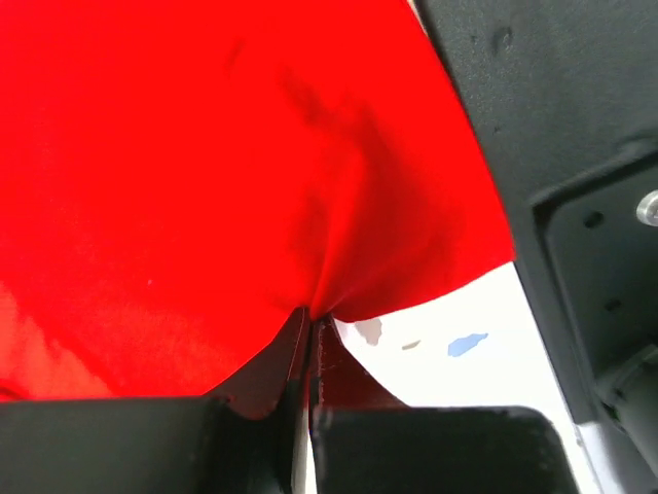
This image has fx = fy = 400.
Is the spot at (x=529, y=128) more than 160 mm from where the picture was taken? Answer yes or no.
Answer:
No
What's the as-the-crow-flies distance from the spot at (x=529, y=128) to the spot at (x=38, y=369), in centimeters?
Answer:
Approx. 23.1 cm
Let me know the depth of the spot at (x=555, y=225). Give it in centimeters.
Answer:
Approx. 13.6 cm
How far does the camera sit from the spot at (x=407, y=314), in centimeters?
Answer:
Approx. 16.6 cm
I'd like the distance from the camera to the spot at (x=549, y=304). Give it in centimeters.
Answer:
Approx. 16.0 cm
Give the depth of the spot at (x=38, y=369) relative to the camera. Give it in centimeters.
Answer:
Approx. 18.7 cm
